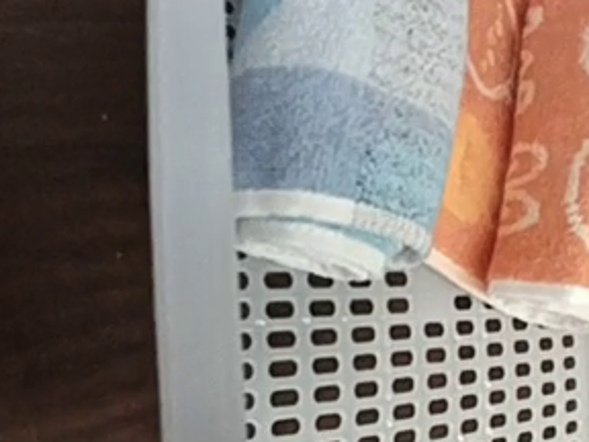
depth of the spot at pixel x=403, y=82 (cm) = 17.7
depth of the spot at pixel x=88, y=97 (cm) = 20.8
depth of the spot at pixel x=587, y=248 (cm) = 21.5
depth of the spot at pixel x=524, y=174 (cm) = 23.7
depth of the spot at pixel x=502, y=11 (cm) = 26.0
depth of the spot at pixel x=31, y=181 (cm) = 19.5
